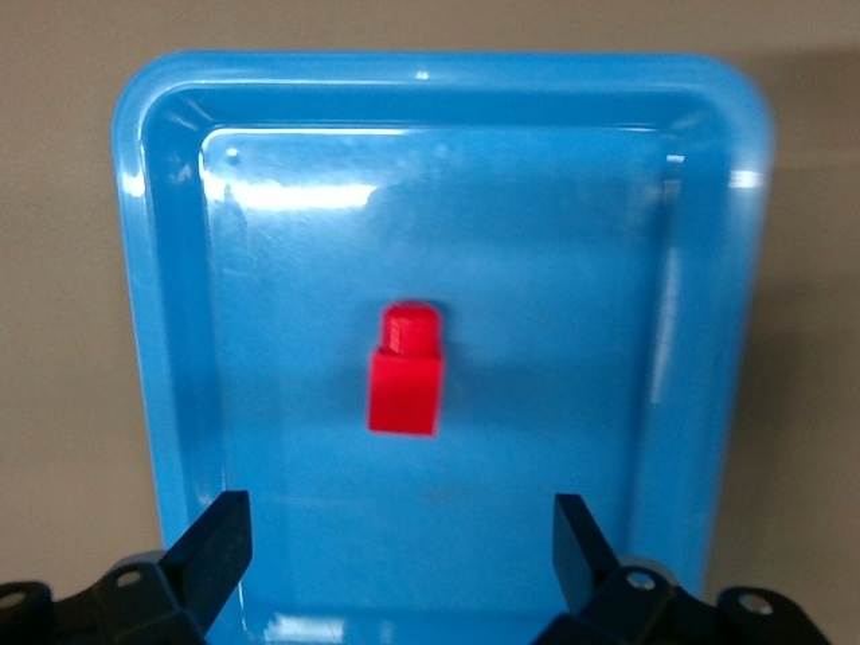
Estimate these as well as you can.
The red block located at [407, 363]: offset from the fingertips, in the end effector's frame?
Left 1 millimeter; up 41 millimeters; forward 69 millimeters
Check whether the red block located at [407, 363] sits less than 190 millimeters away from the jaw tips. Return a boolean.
True
